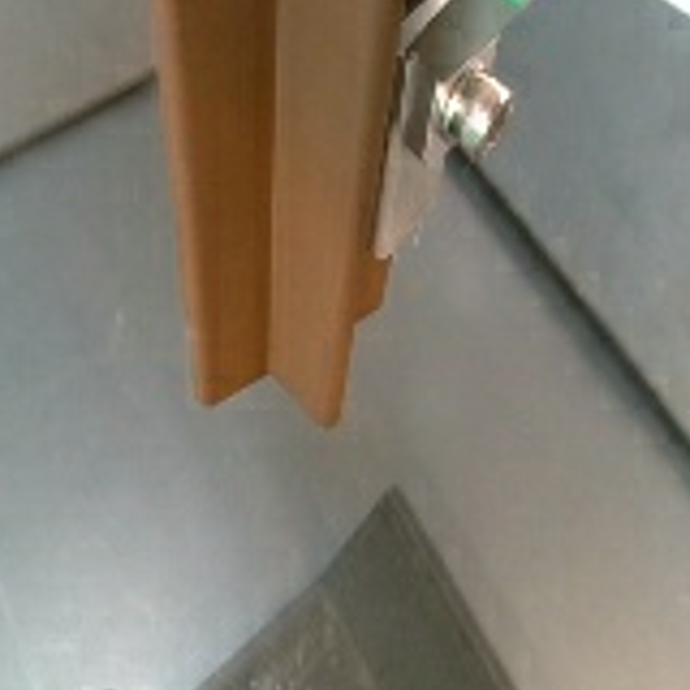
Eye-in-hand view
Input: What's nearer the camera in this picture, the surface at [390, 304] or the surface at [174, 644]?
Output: The surface at [174, 644].
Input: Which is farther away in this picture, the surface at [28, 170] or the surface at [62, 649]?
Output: The surface at [28, 170].
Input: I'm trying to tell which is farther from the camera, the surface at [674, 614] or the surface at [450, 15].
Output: The surface at [674, 614].
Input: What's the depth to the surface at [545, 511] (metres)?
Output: About 0.279 m.
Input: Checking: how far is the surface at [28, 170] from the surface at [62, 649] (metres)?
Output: About 0.170 m.
